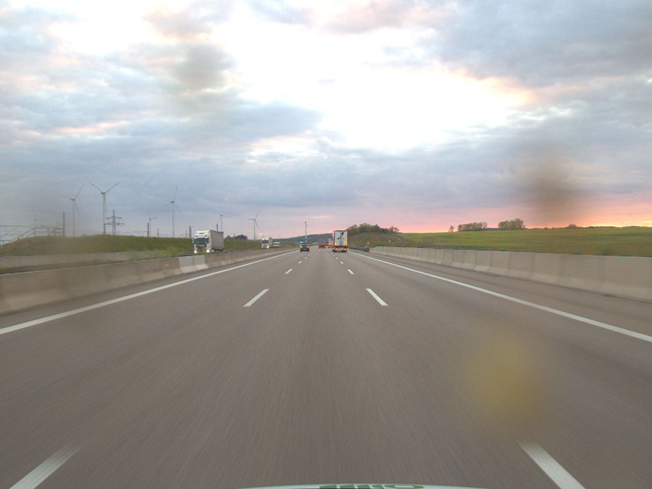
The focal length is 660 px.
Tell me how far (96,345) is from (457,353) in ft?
18.0

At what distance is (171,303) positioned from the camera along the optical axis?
17.4m

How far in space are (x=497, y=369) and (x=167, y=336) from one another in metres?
5.72

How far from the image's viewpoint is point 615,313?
14.8 metres

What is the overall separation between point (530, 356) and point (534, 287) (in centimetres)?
1495

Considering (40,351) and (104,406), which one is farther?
(40,351)

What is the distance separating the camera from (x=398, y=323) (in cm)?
1303

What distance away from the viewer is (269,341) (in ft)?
35.0

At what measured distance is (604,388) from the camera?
7138 mm

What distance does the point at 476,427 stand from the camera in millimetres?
5622

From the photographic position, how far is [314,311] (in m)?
15.5

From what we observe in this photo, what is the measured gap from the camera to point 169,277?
28.5 m

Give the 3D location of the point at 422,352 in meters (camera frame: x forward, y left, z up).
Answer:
(9.56, -1.41, -1.49)

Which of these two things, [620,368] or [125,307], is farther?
[125,307]

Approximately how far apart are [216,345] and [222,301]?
7984 millimetres

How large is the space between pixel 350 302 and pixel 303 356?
28.7 feet

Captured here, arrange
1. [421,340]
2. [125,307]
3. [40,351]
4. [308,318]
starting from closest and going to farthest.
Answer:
[40,351] < [421,340] < [308,318] < [125,307]

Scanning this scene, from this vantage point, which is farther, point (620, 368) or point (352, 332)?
point (352, 332)

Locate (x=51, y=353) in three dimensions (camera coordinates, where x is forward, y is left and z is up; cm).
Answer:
(954, 396, -149)

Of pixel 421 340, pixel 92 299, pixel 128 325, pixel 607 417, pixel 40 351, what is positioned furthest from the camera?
pixel 92 299

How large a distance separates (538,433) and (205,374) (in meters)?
4.00

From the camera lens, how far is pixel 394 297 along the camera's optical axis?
1933 cm

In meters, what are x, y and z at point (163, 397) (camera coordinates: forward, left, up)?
(6.78, 1.67, -1.49)
